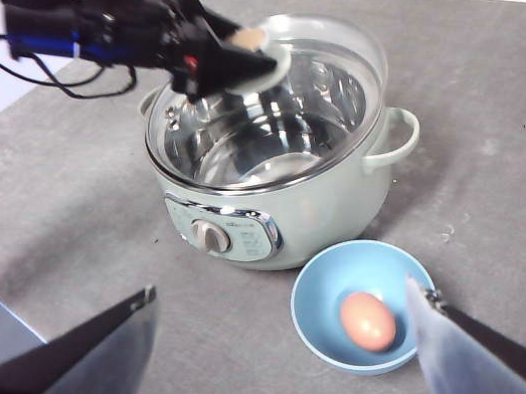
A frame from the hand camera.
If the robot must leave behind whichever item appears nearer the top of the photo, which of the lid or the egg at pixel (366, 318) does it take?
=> the egg
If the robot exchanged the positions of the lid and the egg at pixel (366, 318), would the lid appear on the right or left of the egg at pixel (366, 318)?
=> right
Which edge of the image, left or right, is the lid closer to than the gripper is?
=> left
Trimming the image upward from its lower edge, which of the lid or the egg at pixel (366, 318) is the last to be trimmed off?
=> the lid
